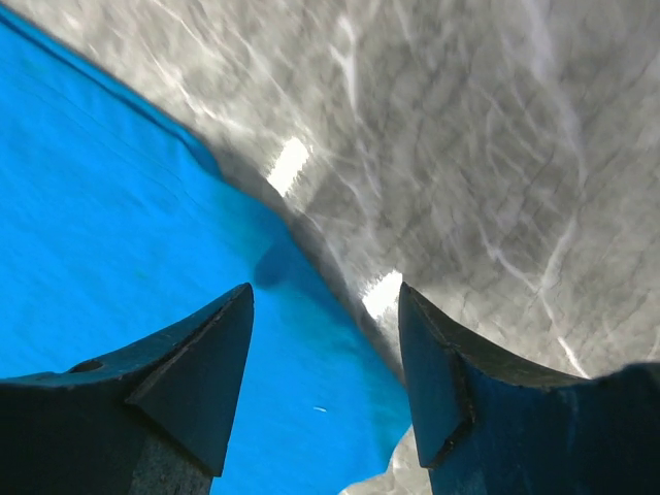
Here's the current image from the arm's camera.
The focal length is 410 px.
Depth-wise, along the approach, the blue cloth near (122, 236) lies in front of the fingers by 0.032 metres.
The lateral correction needed for the blue cloth is to the left.
